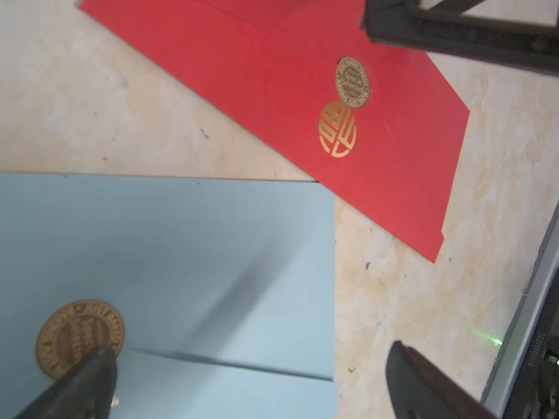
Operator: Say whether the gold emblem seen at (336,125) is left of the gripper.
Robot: No.
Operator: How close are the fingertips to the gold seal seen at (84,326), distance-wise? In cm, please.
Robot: Roughly 5.1 centimetres.
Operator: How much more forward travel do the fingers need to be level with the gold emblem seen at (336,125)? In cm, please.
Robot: Roughly 7.7 centimetres.
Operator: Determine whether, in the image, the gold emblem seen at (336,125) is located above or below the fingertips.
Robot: Above.
